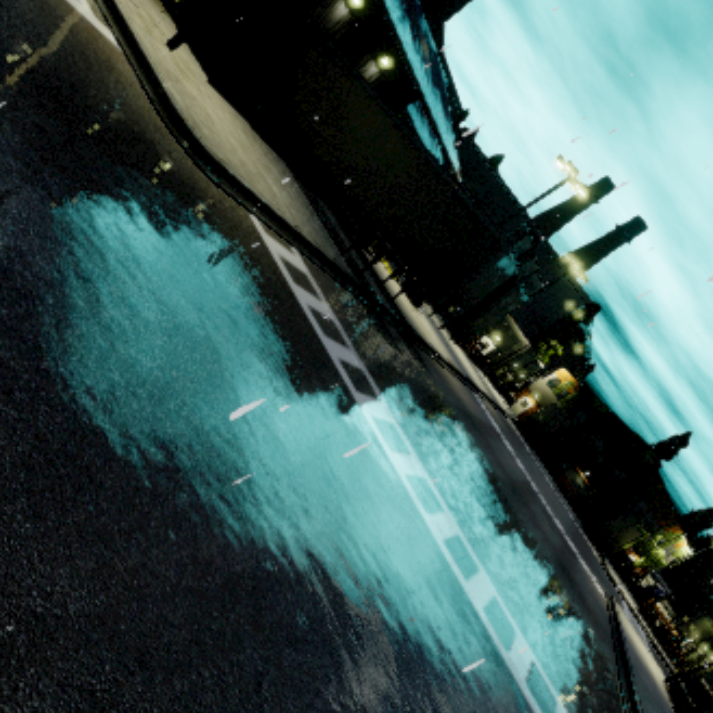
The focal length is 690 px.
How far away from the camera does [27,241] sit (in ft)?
18.7

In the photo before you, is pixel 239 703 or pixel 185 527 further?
pixel 185 527

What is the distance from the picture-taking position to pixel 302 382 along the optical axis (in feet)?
36.4

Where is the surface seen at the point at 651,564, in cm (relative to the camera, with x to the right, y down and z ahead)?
(3147, 2326, 8210)

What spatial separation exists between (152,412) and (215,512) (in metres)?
1.05

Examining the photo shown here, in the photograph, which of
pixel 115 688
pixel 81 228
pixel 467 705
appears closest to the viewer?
pixel 115 688

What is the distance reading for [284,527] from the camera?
23.4 ft

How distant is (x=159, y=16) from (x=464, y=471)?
50.7 feet

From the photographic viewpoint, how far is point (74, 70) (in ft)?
32.5

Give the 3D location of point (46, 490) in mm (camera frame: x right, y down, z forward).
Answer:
(-1966, 849, 4067)

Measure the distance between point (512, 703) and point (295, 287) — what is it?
886 cm

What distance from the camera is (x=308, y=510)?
8043 mm

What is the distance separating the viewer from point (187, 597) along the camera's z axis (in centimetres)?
480

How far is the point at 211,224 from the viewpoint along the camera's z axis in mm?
11790

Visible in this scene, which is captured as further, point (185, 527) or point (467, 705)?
point (467, 705)

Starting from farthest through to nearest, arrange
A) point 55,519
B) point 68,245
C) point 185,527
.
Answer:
1. point 68,245
2. point 185,527
3. point 55,519

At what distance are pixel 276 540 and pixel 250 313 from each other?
478 centimetres

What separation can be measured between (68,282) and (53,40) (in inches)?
229

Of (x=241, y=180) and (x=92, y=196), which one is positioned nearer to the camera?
(x=92, y=196)

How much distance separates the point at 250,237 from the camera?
45.8 feet

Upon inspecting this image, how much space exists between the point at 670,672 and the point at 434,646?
5858cm

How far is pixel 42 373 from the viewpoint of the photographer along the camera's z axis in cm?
477

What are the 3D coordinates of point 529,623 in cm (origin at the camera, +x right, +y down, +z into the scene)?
(386, 620, 1657)
